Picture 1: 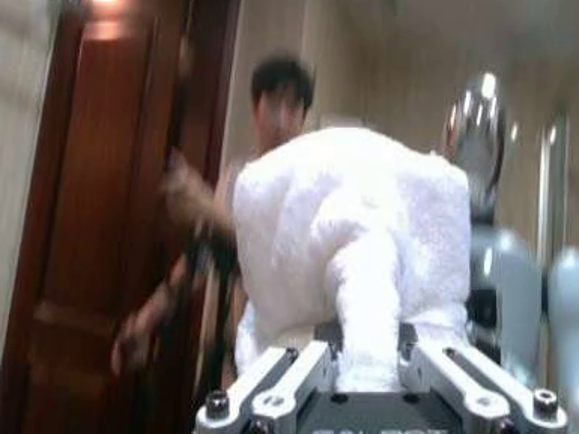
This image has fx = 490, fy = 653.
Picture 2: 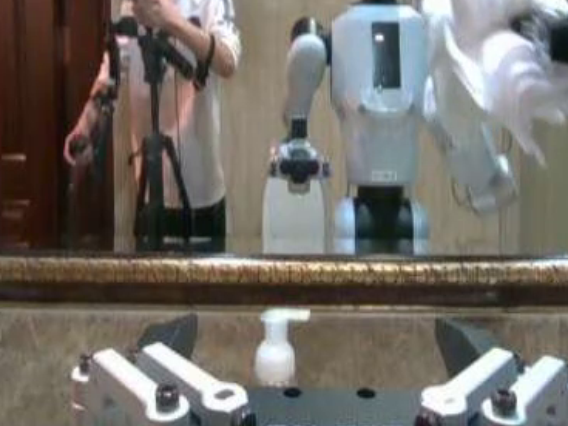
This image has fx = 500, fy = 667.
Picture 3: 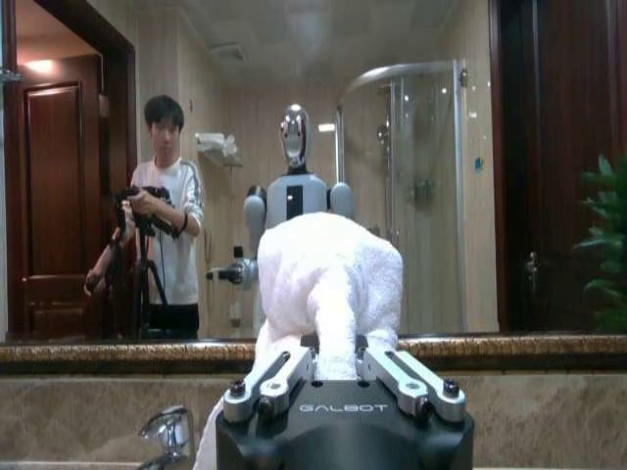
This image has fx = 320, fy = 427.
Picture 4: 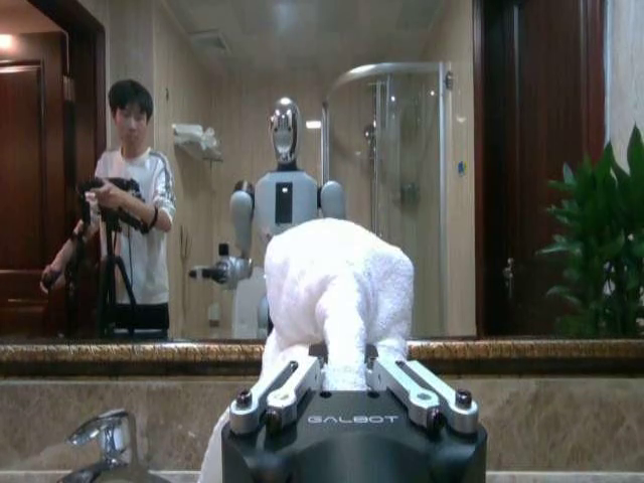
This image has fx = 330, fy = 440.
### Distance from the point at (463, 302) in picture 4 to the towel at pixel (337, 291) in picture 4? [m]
The 3D distance between the towel at pixel (337, 291) in picture 4 and the point at (463, 302) in picture 4 comes to 1.93 metres.

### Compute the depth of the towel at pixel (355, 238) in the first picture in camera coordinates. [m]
From the lens, the towel at pixel (355, 238) in the first picture is about 0.20 metres away.

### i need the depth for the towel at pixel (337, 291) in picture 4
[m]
The towel at pixel (337, 291) in picture 4 has a depth from the camera of 0.20 metres.

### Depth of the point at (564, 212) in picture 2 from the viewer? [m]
From where the picture was taken, the point at (564, 212) in picture 2 is about 2.43 metres away.

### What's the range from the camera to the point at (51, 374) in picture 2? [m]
The depth of the point at (51, 374) in picture 2 is 0.67 metres.

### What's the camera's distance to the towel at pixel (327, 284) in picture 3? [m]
The depth of the towel at pixel (327, 284) in picture 3 is 0.20 metres.

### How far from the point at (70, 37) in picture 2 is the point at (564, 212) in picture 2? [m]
Measured in 3D, the distance from the point at (564, 212) in picture 2 to the point at (70, 37) in picture 2 is 2.34 metres.

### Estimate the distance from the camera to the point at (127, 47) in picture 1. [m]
The photo places the point at (127, 47) in picture 1 at a depth of 2.08 metres.

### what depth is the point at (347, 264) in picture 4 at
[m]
From where the picture was taken, the point at (347, 264) in picture 4 is about 0.22 metres away.

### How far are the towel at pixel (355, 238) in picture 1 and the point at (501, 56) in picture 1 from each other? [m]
Straight-line distance, the towel at pixel (355, 238) in picture 1 to the point at (501, 56) in picture 1: 2.85 metres.

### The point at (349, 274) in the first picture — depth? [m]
In camera coordinates, the point at (349, 274) in the first picture has a depth of 0.20 metres.

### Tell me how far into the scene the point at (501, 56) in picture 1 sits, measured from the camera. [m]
From where the picture was taken, the point at (501, 56) in picture 1 is about 2.69 metres away.

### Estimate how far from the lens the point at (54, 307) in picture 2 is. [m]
Along the camera's viewing axis, the point at (54, 307) in picture 2 is 0.66 metres out.

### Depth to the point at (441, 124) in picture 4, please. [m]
Relative to the camera, the point at (441, 124) in picture 4 sits at a depth of 2.27 metres.

